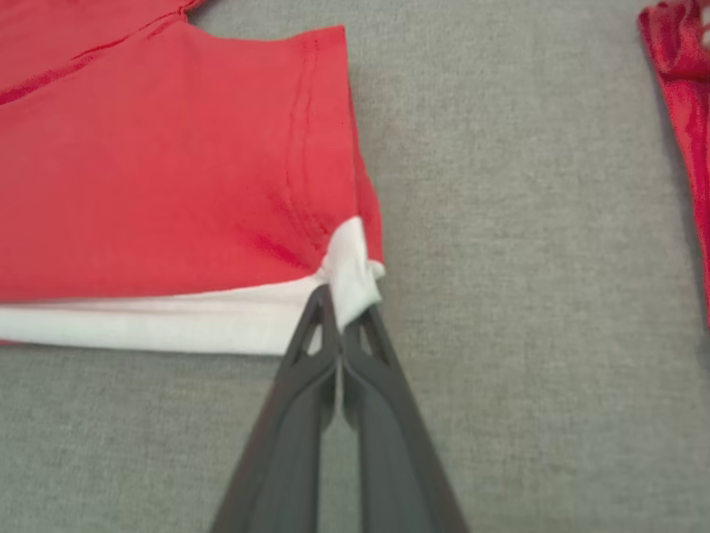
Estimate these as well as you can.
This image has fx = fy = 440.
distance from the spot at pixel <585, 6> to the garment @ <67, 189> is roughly 9.5 inches
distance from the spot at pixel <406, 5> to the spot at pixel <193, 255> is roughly 6.2 inches
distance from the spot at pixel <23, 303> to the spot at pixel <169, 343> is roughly 2.8 inches
